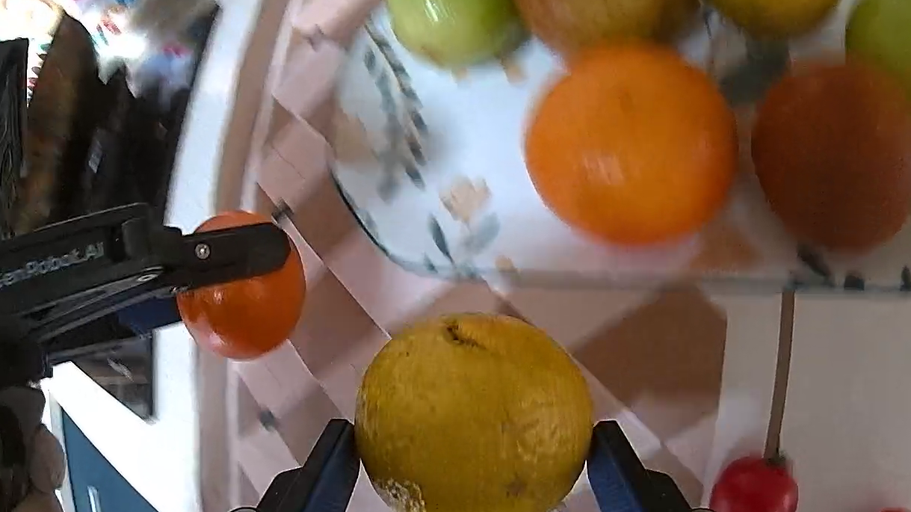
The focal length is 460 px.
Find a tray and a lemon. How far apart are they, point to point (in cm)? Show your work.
Tray: at (400, 161), depth ≈ 18.9 cm
Lemon: at (471, 426), depth ≈ 8.3 cm
Difference across the image ≈ 9.0 cm
Depth difference = 18.9 - 8.3 = 10.6 cm
Distance = √(difference across the image² + depth difference²) = √(9.0² + 10.6²) = 13.9 cm
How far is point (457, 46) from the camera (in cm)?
14.6
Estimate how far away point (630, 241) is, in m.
0.118
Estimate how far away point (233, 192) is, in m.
0.270
